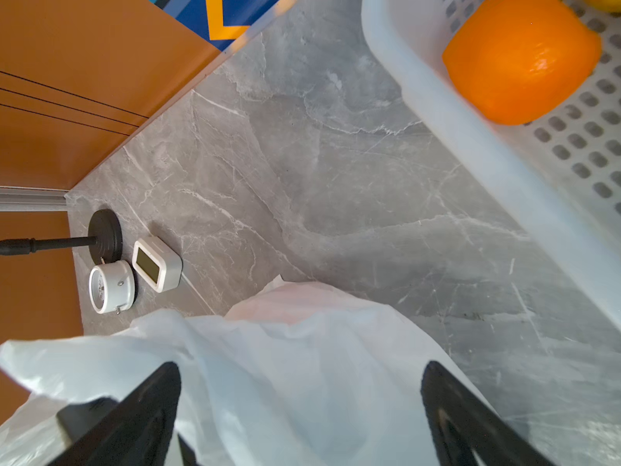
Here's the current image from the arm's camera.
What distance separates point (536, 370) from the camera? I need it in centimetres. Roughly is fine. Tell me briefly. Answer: Somewhere near 20 cm.
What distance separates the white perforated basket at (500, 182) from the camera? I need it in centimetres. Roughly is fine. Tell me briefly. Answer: Somewhere near 12 cm.
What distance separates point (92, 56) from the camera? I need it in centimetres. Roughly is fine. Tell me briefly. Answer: Somewhere near 32 cm.
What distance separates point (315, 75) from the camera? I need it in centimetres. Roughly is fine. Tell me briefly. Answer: Somewhere near 27 cm.
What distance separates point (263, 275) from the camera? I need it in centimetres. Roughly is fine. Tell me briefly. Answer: Somewhere near 32 cm.
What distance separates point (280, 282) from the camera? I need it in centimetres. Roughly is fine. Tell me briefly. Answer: Somewhere near 31 cm.
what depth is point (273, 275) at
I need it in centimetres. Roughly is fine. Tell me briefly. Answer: 32 cm or so.
